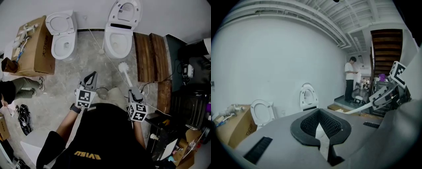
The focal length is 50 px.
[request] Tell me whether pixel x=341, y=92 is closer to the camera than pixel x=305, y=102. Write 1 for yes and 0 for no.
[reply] 0
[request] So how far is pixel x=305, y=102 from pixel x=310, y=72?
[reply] About 0.67 m.
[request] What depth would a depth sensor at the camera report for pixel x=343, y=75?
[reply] About 2.15 m.
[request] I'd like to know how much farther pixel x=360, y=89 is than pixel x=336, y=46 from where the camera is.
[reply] About 2.14 m.
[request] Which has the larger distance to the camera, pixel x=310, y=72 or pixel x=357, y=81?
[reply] Pixel x=357, y=81.
